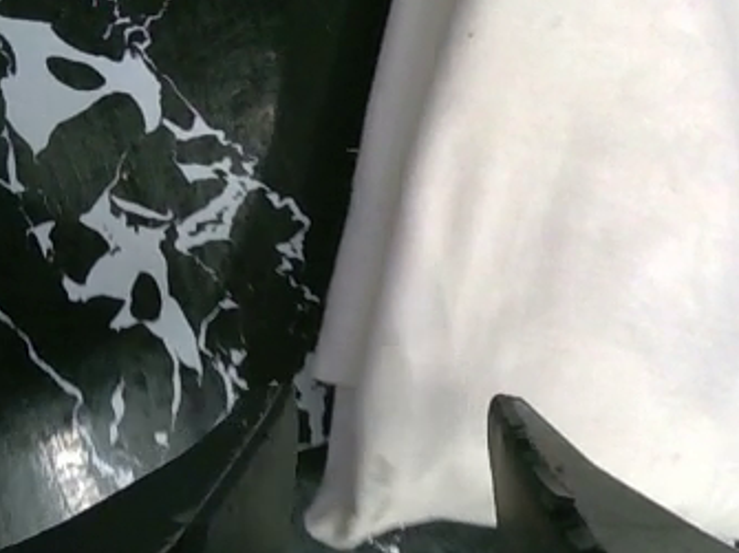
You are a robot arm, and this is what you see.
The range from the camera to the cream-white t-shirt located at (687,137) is 204 mm.
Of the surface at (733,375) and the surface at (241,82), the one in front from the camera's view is the surface at (241,82).
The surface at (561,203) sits 186 mm from the camera.
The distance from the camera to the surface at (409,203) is 166 mm.
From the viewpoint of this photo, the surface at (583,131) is 185 mm away.
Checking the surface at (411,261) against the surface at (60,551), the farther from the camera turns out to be the surface at (411,261).
